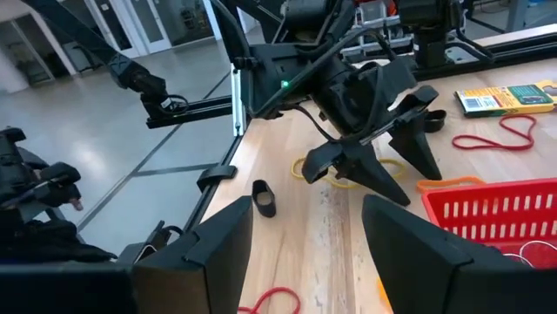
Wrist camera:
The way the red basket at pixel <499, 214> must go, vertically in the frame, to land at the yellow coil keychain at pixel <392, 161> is up.
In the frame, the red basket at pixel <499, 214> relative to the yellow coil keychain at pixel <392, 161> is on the right.
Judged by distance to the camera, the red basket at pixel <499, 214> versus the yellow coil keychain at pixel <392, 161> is closer.
